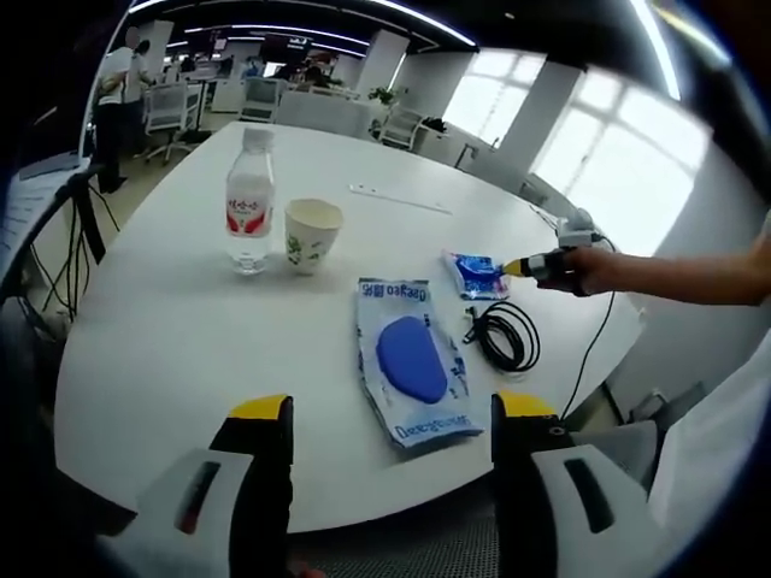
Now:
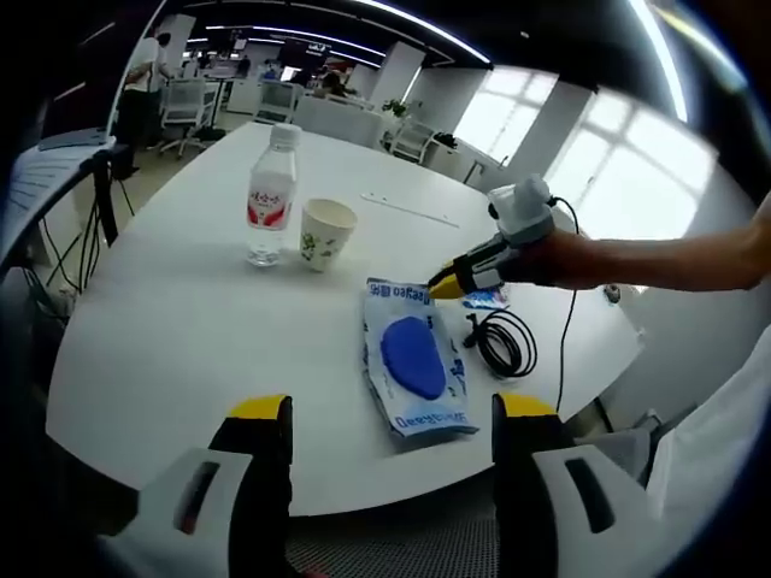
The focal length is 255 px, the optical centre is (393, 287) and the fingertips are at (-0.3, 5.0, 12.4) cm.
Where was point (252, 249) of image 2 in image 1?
[236, 258]
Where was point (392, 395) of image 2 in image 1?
[390, 403]
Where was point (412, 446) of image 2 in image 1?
[414, 454]
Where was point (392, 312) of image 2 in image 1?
[386, 313]
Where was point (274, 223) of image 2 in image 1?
[255, 230]
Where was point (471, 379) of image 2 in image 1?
[473, 378]
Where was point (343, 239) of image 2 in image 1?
[330, 240]
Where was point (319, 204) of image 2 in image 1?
[303, 205]
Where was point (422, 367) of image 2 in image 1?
[421, 370]
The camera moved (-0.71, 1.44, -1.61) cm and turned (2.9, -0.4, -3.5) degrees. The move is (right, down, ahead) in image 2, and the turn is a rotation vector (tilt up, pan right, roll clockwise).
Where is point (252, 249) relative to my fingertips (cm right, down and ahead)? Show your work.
In image 1: (236, 258)
Lens distortion: too large to triangulate
Estimated depth ≈ 28.1 cm
Right of the camera ≈ -17.6 cm
Down from the camera ≈ -4.7 cm
From the fingertips = (right, down, depth) - fingertips = (-17.6, -4.7, 28.1) - (-0.3, 5.0, 12.4) = (-17.3, -9.7, 15.7) cm
If I closed now, would that point be between the fingertips? no
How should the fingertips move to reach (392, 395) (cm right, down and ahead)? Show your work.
In image 1: (390, 403)
Lens distortion: small
Without the rotation = (390, 403) rotated by (-2.9, 0.4, 3.5) degrees = (384, 419)
Parallax in y = 419 - 395 = 24 px
Pixels from centre = 419 - 287 = 132 px
Depth = (focal length · move down - pixels from centre · move ahead) / parallax = (255 · 1.44 - 132 · (-1.61)) / 24 = (367.2 - (-212.52)) / 24 = 579.72 / 24 = 24.2 cm
Right of the camera ≈ -0.1 cm
Down from the camera ≈ 10.9 cm
From the fingertips = (right, down, depth) - fingertips = (-0.1, 10.9, 24.2) - (-0.3, 5.0, 12.4) = (0.2, 5.9, 11.8) cm
If I closed now, would that point be between the fingertips? no
